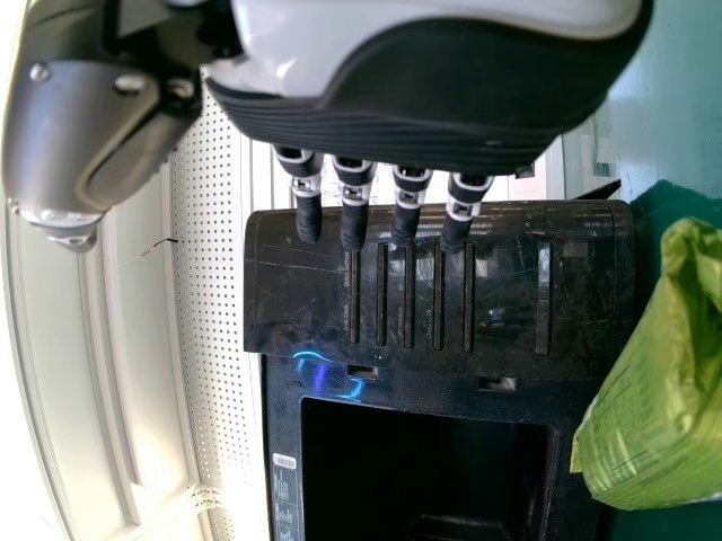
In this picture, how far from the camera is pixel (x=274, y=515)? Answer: About 30.0 centimeters.
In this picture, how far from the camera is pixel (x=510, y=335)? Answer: About 23.5 centimeters.
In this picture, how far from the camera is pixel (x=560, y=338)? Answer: About 22.6 centimeters.
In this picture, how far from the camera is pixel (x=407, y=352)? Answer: About 25.6 centimeters.
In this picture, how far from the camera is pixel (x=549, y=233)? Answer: About 23.0 centimeters.
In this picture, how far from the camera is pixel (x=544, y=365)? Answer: About 22.9 centimeters.
